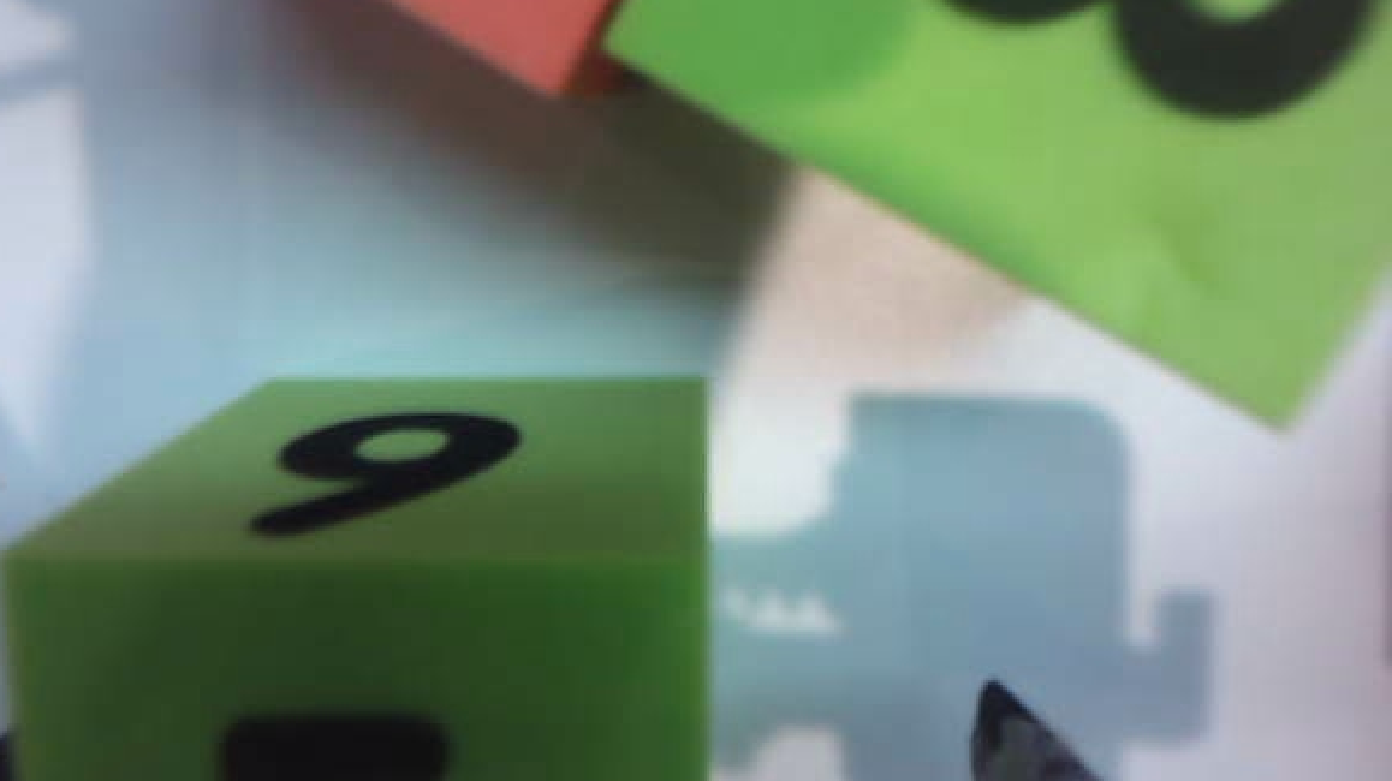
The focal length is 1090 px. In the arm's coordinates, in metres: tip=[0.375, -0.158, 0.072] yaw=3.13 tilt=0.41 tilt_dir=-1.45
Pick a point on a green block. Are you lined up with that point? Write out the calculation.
Green block: pixel (347, 628)
Spot straight below the gripper: (536, 721)
Gap right in the picture ≈ -0.011 m
Gap up in the picture ≈ 0.014 m
Picture right, in the arm's axes = (cos(yaw), sin(yaw)) = (cos(3.13), sin(3.13)) = (-1.000, 0.012)
Picture up, in the arm's axes = (-sin(yaw), cos(yaw)) = (-0.012, -1.000)
Move = gap right × picture right + gap up × picture up = -0.011 × (-1.000, 0.012) + 0.014 × (-0.012, -1.000) = (0.011, -0.014) m
New position = tip + move = (0.375, -0.158) + (0.011, -0.014) = (0.386, -0.172) m
Distance to move = √(0.011² + (-0.014)²) = 0.018 m
Lined up (within 0.02 m)? 0.018 < 0.02, so yes
